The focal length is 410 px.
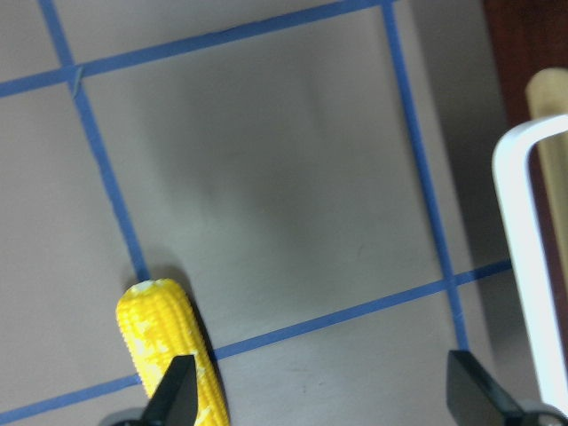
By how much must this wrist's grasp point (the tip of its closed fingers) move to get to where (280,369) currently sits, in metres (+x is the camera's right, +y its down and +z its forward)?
(-0.017, 0.075, 0.190)

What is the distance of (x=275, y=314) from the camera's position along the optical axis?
1.124 ft

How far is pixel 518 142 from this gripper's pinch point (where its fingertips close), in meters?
0.128

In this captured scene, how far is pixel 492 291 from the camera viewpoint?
36.5 cm

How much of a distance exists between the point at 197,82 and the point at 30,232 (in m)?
0.168

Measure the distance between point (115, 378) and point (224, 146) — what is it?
207mm

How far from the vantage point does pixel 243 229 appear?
32.9cm

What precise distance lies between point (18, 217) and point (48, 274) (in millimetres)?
48

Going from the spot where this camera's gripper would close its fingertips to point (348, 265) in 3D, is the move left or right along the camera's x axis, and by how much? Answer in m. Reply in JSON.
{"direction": "right", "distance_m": 0.039}

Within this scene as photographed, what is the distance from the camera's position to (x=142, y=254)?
0.322 metres

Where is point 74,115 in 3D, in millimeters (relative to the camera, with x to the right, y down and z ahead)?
(-155, -72, 301)

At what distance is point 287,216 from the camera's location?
332 millimetres

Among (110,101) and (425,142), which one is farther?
(425,142)

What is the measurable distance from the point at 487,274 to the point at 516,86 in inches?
6.33

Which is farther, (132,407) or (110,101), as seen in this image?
(132,407)

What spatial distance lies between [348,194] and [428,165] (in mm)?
71

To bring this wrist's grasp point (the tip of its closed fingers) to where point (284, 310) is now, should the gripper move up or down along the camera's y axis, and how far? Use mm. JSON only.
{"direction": "down", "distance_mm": 22}

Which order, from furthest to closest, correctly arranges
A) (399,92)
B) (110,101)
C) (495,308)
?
1. (495,308)
2. (399,92)
3. (110,101)

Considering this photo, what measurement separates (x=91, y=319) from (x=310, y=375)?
18.5 cm

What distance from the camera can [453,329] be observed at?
0.365 meters

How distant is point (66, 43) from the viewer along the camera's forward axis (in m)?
0.293

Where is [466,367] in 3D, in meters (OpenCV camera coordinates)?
(0.057, 0.049, 0.130)

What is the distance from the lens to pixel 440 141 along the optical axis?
0.338 metres

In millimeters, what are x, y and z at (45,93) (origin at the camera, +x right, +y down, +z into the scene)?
(-174, -87, 296)

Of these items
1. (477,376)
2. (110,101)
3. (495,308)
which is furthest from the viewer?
(495,308)

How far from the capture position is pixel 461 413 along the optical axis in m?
0.133

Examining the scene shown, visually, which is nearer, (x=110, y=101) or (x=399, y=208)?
(x=110, y=101)
